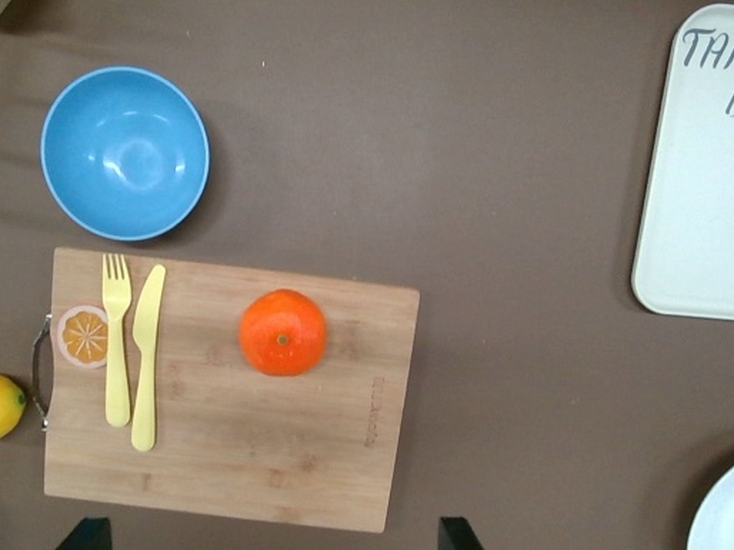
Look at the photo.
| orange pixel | (283, 332) |
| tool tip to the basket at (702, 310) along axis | no basket in view |
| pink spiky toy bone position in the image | not in view |
